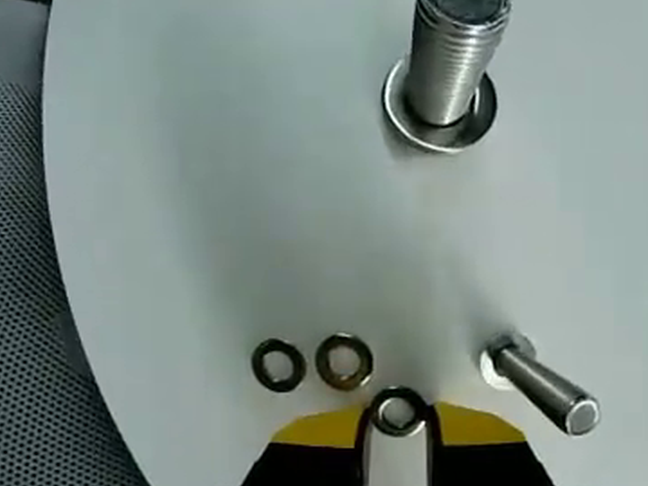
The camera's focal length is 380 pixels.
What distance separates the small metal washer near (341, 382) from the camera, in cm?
~12.3cm
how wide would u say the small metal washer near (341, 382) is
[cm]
~1.9cm
